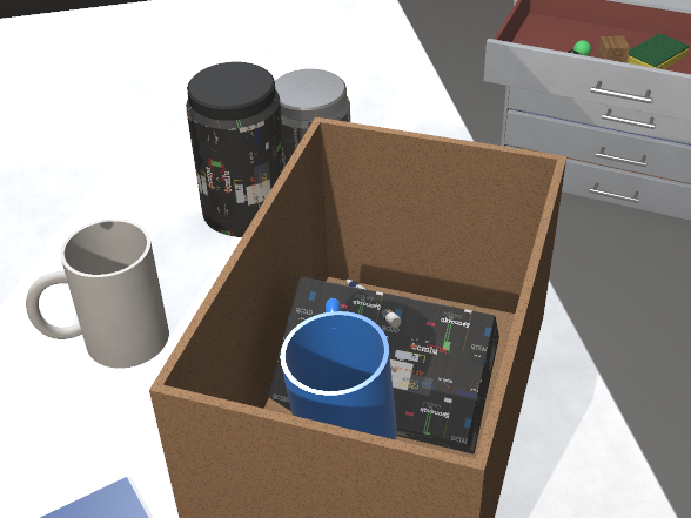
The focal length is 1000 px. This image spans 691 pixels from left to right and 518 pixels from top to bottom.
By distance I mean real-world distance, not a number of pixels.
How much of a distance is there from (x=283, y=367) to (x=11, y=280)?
1.311 feet

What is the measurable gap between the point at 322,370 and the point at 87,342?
0.795ft

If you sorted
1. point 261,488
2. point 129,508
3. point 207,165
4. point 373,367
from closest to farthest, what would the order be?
point 261,488 < point 373,367 < point 129,508 < point 207,165

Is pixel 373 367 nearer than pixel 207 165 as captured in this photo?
Yes

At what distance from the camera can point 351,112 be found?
43.78 inches

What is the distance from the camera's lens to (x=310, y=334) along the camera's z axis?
659 mm

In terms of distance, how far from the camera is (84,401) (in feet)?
2.645

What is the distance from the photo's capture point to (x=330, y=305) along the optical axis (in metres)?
0.674

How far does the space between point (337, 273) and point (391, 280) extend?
0.051m

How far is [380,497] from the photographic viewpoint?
586mm

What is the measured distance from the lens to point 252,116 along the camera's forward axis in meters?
0.870

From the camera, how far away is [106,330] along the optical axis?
2.634 ft

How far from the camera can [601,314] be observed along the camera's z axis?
6.857 ft

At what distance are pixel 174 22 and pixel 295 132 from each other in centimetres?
40.6

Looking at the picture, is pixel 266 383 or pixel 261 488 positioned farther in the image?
pixel 266 383

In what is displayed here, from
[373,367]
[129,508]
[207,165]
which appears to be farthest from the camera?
[207,165]

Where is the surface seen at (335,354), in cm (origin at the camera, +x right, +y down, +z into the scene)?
(-0.7, 6.5, 68.1)

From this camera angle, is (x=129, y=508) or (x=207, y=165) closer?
(x=129, y=508)

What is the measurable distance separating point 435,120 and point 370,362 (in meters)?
0.481

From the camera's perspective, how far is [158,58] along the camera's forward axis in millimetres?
1213

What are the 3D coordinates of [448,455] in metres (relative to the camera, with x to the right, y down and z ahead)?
(0.056, 0.107, 0.547)

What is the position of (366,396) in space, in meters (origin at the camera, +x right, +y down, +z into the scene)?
(0.013, 0.085, 0.616)

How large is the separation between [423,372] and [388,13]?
69.6 centimetres
